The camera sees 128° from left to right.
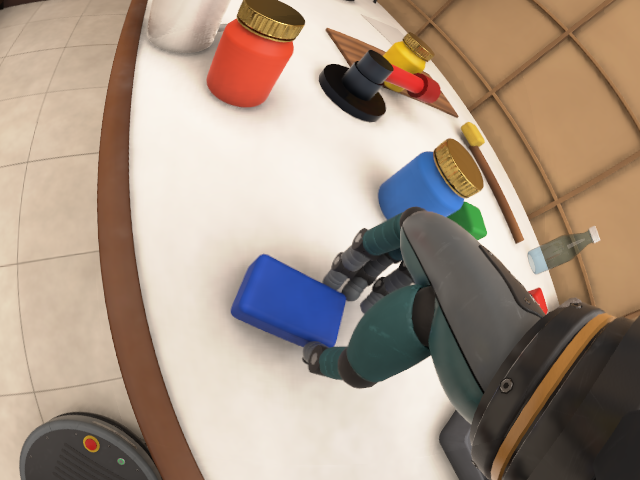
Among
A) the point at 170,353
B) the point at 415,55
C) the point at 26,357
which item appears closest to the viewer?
the point at 170,353

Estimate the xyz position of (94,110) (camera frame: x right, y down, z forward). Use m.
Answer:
(-1.069, -0.614, 0.966)

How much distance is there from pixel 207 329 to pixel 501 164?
926 millimetres

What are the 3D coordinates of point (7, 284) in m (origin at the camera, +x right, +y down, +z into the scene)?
(-1.096, 0.156, 0.563)

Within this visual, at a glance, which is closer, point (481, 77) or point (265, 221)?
point (265, 221)

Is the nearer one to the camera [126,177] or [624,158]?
[126,177]

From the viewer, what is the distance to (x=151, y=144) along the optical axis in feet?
0.638

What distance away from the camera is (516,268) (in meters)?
0.470

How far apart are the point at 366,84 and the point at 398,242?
281mm

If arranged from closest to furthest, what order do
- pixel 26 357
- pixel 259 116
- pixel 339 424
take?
pixel 339 424 < pixel 259 116 < pixel 26 357

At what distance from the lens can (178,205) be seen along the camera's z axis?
0.190 meters

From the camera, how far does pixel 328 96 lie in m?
0.345

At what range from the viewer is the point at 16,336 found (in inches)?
20.88

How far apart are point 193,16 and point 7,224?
1141 millimetres

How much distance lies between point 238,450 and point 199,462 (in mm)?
27

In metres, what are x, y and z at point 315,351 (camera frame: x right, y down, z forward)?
(-0.003, 0.063, 0.154)

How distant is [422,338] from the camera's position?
91 millimetres

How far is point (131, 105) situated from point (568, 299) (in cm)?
95.4

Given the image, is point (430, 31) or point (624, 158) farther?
point (430, 31)

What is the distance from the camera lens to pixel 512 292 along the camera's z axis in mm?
75

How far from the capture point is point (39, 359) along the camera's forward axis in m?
0.559

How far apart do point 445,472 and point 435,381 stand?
108mm

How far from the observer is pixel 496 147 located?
0.764 metres
